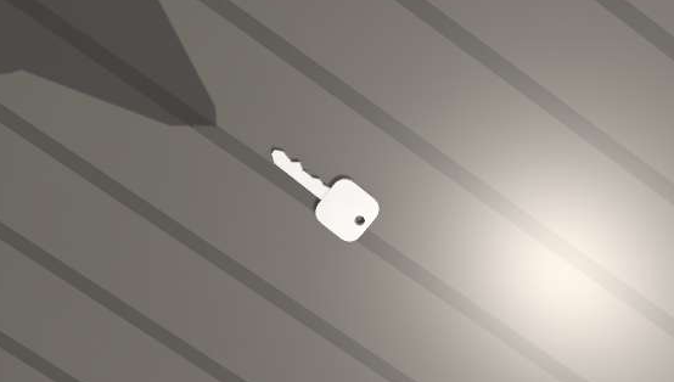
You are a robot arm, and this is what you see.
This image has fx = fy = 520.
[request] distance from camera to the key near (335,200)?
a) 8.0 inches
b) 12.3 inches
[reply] a
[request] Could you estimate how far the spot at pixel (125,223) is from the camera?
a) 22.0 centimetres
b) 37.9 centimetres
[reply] a
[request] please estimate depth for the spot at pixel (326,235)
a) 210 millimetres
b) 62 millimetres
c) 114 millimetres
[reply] a
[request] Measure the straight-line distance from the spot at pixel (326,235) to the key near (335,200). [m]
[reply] 0.016 metres
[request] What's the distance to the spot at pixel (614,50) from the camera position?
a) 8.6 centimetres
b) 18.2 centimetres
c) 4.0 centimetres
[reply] b
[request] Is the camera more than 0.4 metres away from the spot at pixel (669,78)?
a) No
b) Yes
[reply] a
